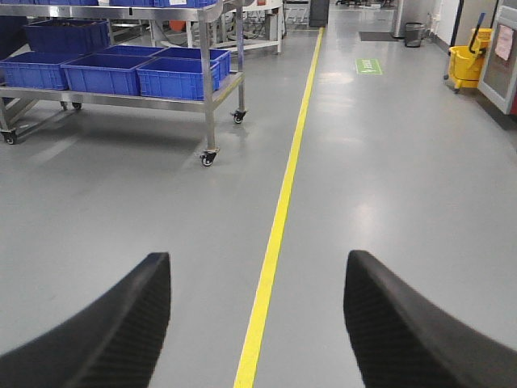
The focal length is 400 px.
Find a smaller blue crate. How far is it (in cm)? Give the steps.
Position in the image: (166, 77)
Edge pixels: (138, 75), (203, 80)
Size in pixels = √((203 − 138)² + (80 − 75)²) = 65 px
True size ≈ 38.7 cm
Distance from the camera = focal length × true size ÷ size in pixels = 400 × 38.7 ÷ 65 = 238.2 cm
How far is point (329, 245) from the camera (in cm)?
178.5
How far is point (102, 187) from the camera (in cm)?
221.7
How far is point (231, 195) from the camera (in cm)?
215.2
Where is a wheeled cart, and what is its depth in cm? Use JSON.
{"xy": [27, 97], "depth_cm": 250.5}
